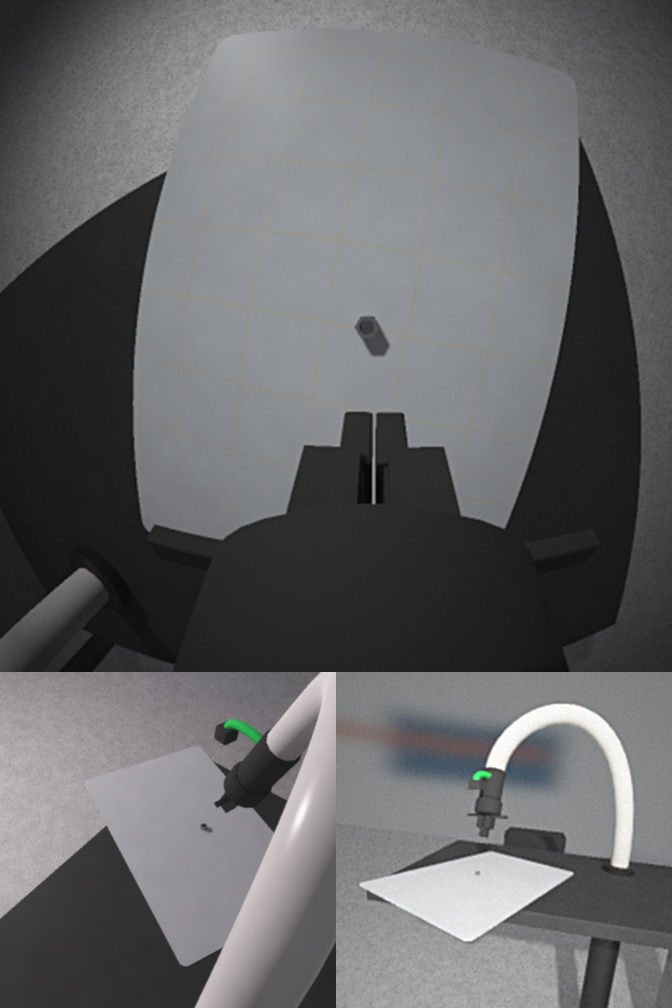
**Question:** How far from the camera would you say the nut at column 367, row 335 is in cm?
**Answer:** 19.7

**Question:** How do the point at column 331, row 212 and the point at column 628, row 208 compare, which is closer to the camera?
**Answer:** point at column 331, row 212

**Question:** the camera and the point at column 229, row 332 more than 12 centimetres apart? (yes/no)
**Answer:** yes

**Question:** how far apart the nut at column 367, row 335 and the point at column 216, row 245
[cm]
**Answer:** 11.9

**Question:** Depth to the point at column 93, row 213, please. [cm]
**Answer:** 124.0

**Question:** What's the range from the camera to the point at column 346, row 301 in cm?
**Answer:** 20.4

**Question:** How far away does the point at column 216, row 245 sit from the point where this was shot in cm?
**Answer:** 21.7

**Question:** What distance is the point at column 400, row 171 from the camera at in cm?
**Answer:** 19.3

